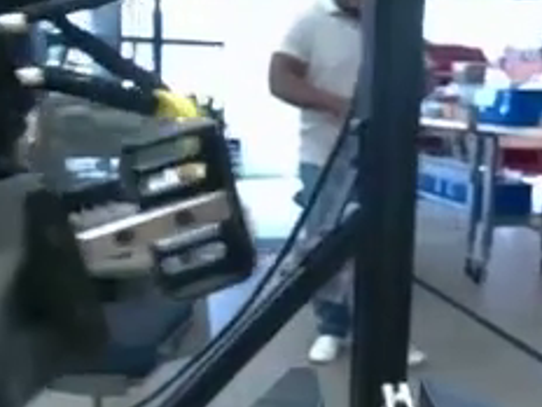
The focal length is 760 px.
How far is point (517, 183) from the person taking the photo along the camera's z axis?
13.753 ft

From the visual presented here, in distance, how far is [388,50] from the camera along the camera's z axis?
0.512 metres

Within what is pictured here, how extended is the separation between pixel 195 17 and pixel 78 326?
14.219ft

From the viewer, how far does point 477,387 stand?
2.824 m

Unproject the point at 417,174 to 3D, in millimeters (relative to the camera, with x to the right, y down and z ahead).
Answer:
(102, -20, 529)

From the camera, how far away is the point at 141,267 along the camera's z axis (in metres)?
0.253

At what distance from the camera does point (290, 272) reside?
1.735 ft

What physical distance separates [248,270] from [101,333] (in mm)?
58

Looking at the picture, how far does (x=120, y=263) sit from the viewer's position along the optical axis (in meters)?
0.248

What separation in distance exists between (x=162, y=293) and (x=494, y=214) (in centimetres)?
406.5

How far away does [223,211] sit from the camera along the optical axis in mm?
254

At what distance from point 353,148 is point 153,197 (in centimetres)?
29.3

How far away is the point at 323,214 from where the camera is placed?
0.553 m

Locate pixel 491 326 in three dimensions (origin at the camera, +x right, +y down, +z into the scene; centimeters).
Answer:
(108.2, 59.9, 361.2)

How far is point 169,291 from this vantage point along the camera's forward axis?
10.13 inches

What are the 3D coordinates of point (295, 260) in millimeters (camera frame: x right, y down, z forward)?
(18, 41, 535)
